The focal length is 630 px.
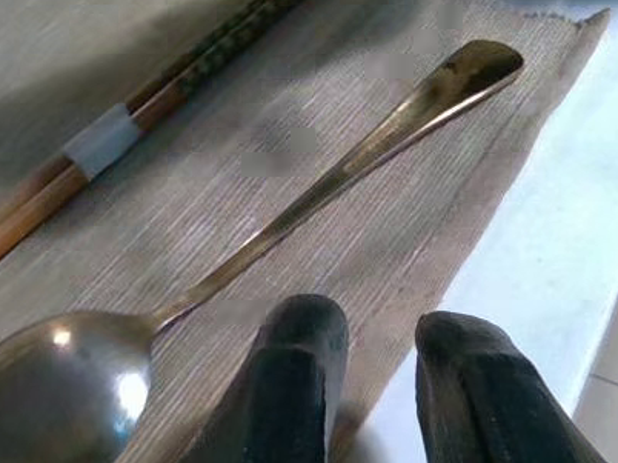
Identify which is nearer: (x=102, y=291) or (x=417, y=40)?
(x=102, y=291)

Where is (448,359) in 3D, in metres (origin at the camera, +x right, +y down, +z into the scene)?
(0.018, 0.017, 0.081)

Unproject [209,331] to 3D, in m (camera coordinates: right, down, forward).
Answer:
(-0.022, 0.022, 0.136)

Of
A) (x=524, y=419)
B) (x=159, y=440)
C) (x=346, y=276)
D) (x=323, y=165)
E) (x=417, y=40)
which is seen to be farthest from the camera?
(x=417, y=40)

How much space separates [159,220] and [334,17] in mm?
97

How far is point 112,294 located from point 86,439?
40mm

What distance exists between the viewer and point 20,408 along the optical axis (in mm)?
122

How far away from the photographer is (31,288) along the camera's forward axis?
0.509 feet

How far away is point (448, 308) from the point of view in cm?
13.8

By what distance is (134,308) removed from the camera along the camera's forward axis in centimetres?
14.4

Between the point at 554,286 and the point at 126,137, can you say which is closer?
the point at 554,286

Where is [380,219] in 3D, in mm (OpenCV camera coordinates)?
(17, -3, 152)

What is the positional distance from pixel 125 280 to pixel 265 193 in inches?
1.63

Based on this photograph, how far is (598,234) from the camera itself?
0.150 m

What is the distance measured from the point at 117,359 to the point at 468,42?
139 mm

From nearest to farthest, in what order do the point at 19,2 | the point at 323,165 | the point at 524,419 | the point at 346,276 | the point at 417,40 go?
the point at 524,419 → the point at 346,276 → the point at 323,165 → the point at 417,40 → the point at 19,2

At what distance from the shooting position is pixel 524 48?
0.627ft

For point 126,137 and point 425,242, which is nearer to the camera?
point 425,242

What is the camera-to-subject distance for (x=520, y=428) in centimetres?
6.4

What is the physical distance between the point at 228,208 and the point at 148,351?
0.045 metres

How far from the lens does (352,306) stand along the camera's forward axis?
13.6 centimetres

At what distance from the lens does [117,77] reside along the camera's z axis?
0.217 meters

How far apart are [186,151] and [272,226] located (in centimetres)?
4.3
